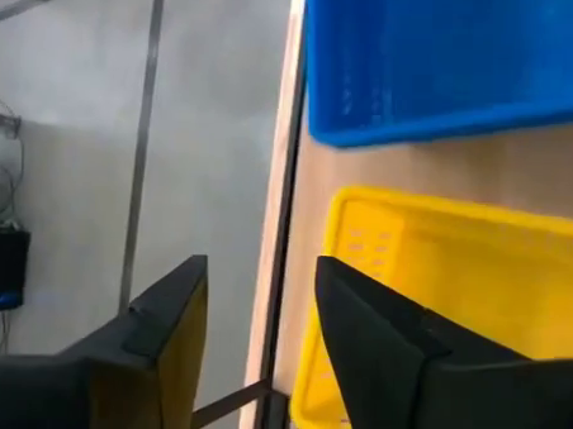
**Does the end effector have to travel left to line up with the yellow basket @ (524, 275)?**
Nope.

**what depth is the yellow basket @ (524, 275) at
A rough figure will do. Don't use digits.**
Nineteen centimetres.

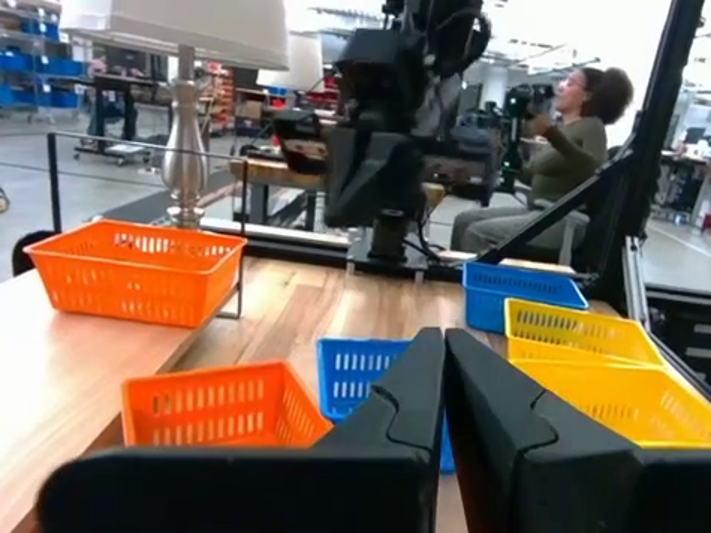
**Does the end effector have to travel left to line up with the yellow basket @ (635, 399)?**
Nope.

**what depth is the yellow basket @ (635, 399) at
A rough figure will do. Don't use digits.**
Forty-six centimetres.

